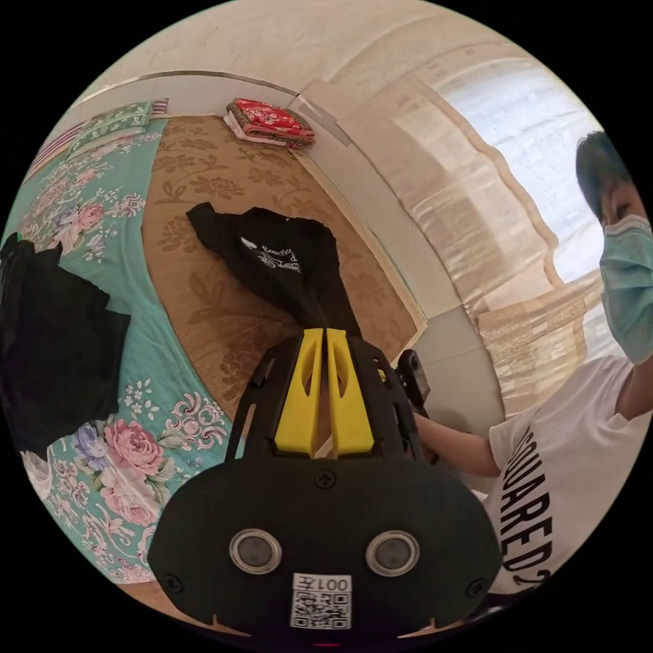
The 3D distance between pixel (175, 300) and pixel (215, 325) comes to 11.4 cm.
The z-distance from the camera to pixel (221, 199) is 47.7 cm.
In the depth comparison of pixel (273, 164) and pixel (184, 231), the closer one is pixel (184, 231).
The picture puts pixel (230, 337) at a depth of 39.2 cm.
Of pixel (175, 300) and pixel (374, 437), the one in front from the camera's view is pixel (374, 437).
